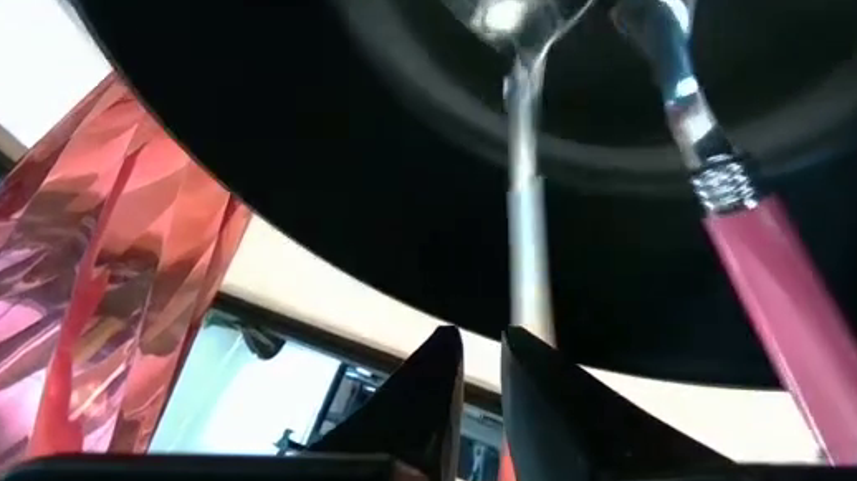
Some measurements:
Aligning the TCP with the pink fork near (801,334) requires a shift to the right.
